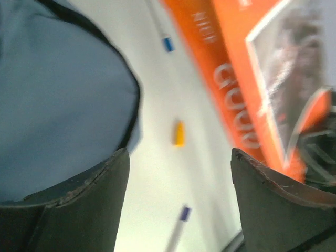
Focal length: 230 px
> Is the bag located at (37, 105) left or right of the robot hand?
Left
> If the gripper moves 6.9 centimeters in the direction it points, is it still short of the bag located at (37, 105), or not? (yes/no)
Yes
